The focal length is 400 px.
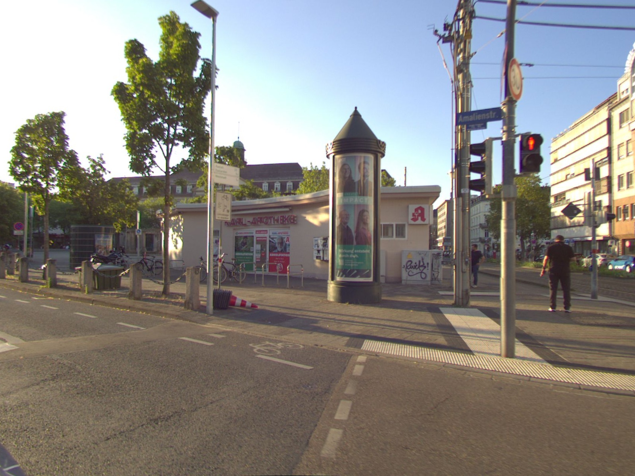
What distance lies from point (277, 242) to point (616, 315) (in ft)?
49.0

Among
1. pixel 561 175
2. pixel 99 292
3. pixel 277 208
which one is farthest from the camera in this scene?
pixel 561 175

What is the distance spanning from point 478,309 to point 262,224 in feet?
46.2

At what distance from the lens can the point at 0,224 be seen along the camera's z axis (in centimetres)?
3261

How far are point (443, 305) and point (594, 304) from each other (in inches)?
154

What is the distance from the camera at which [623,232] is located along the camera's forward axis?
44893mm

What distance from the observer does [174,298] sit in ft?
35.6

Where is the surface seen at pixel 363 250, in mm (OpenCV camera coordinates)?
(1233, 324, 10692)

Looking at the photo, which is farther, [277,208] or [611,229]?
[611,229]

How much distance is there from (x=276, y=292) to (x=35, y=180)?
39.6 feet

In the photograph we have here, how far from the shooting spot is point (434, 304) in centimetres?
1016

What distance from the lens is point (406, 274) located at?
16514 mm

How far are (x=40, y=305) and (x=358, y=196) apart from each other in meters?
9.05

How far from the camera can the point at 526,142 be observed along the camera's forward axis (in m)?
5.84

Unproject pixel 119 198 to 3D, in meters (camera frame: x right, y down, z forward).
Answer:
(-14.32, -2.79, 27.85)

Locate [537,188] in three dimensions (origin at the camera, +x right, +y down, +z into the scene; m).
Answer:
(43.09, -9.42, 80.72)

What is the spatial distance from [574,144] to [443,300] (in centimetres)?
5628

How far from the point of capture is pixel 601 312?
8.89 meters

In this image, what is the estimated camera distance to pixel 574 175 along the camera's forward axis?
5574 cm

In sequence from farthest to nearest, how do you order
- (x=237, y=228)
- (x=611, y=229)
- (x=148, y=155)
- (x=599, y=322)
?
1. (x=611, y=229)
2. (x=237, y=228)
3. (x=148, y=155)
4. (x=599, y=322)

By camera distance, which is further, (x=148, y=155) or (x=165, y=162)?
(x=165, y=162)

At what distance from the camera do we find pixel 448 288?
14782 millimetres

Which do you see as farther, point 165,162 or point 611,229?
point 611,229
